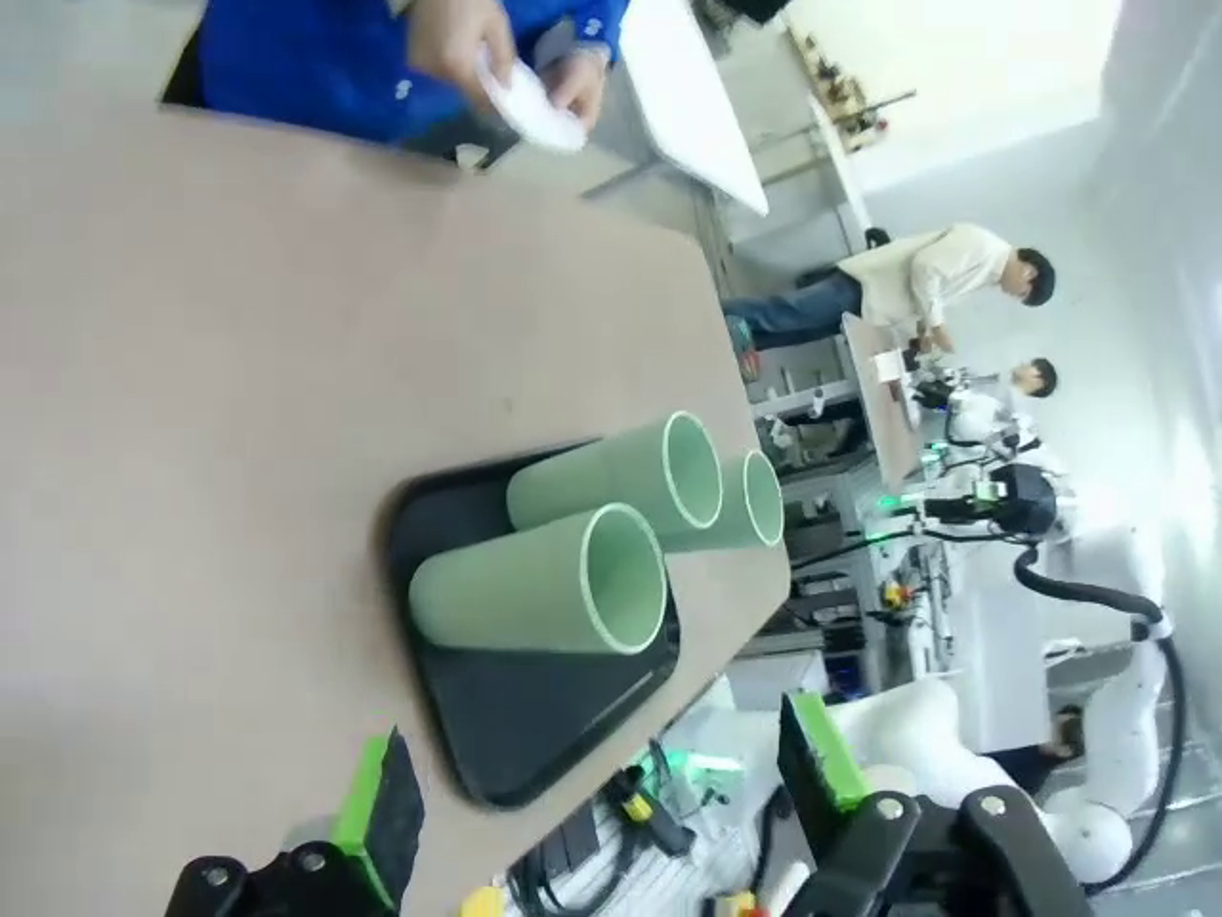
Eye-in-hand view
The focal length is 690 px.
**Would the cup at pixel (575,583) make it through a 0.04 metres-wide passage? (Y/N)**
N

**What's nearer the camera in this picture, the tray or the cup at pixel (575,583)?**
I'd say the cup.

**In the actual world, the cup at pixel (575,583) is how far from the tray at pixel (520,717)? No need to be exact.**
approx 0.21 metres

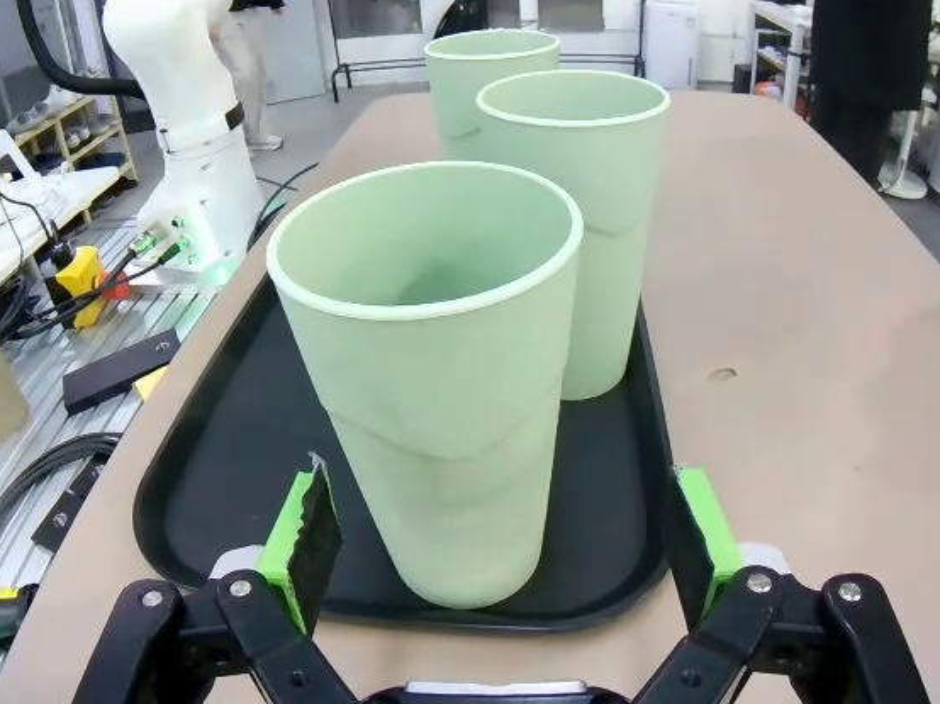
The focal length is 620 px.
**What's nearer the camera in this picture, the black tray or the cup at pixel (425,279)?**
I'd say the cup.

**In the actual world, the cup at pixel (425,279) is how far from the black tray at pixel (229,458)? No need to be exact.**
approx 0.17 metres

